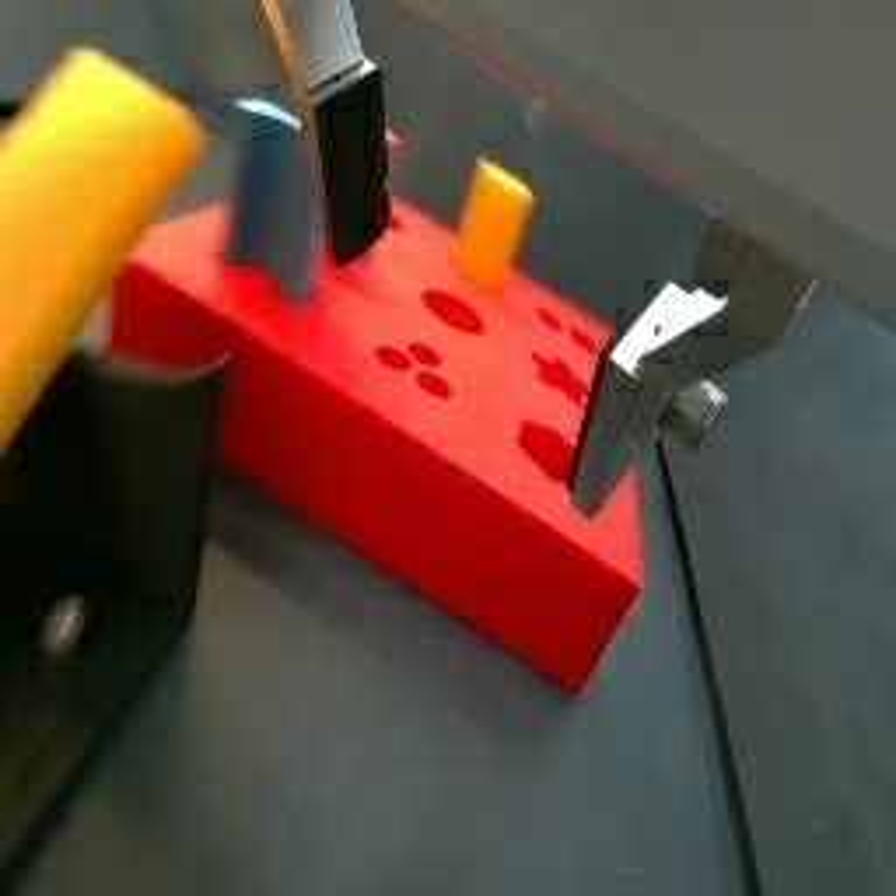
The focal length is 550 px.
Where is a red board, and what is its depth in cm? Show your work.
Position in the image: (428, 418)
Edges: (162, 228), (639, 542)
Size in the image = sqrt((639 - 162)^2 + (542 - 228)^2) = 571 px
Physical size: about 22.5 cm
Distance from the camera = focal length * physical size / size in the image = 550 * 22.5 / 571 = 21.7 cm
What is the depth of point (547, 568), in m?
0.21
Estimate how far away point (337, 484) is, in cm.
22.2
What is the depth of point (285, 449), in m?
0.22
